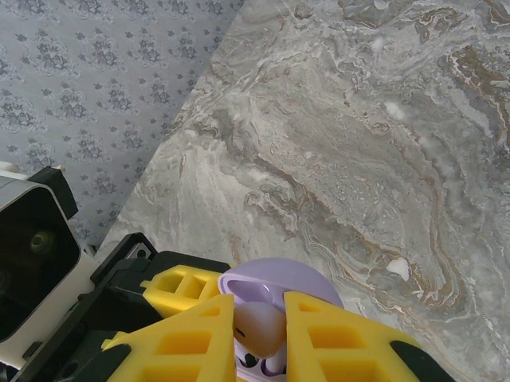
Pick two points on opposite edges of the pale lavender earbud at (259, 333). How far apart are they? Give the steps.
Actual span ≈ 1.5 cm
Opposite edges: (259, 302), (259, 358)
Span in the image = 358 - 302 = 56 px
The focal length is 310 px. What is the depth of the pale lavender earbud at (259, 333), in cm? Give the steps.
Distance from the camera = focal length * actual span / span in the image = 310 * 1.5 / 56 = 8.3 cm
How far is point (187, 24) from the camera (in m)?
0.661
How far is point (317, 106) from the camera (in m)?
0.430
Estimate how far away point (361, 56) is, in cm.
41.6
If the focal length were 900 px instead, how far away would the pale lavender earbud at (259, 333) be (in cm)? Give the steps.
Distance from the camera = focal length * actual span / span in the image = 900 * 1.5 / 56 = 24.1 cm
